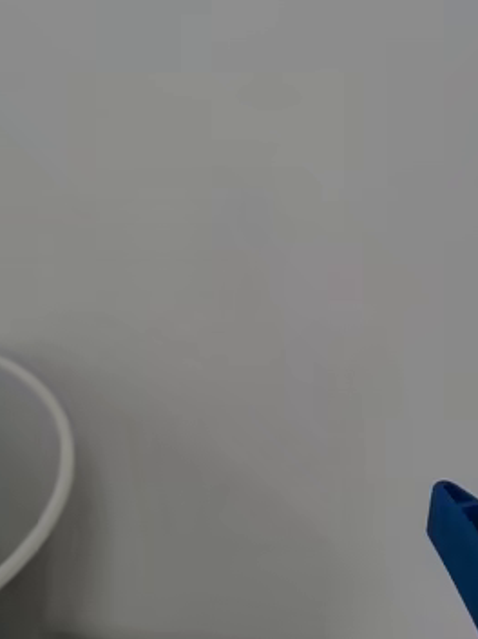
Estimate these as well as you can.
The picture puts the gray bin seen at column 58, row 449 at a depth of 0.32 m.
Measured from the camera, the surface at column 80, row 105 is 0.31 m away.
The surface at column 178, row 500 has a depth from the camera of 0.43 m.
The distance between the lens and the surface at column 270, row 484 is 0.42 m.
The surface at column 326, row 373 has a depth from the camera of 0.38 m.
